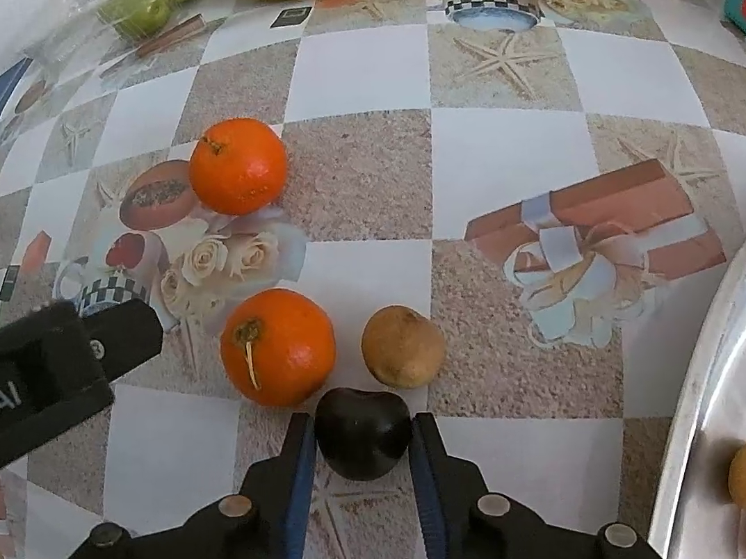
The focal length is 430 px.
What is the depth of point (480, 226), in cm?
14.6
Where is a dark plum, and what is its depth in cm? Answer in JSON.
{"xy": [363, 440], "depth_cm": 11.5}
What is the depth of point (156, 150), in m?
0.200
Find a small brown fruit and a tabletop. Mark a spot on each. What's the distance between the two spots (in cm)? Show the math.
Small brown fruit: pixel (402, 345), depth ≈ 12.2 cm
Tabletop: pixel (359, 172), depth ≈ 16.4 cm
Gap in the image plane ≈ 6.7 cm
Depth gap = 16.4 - 12.2 = 4.2 cm
Straight-line distance = √(gap in the image plane² + depth gap²) = √(6.7² + 4.2²) = 7.9 cm
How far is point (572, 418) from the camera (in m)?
0.122
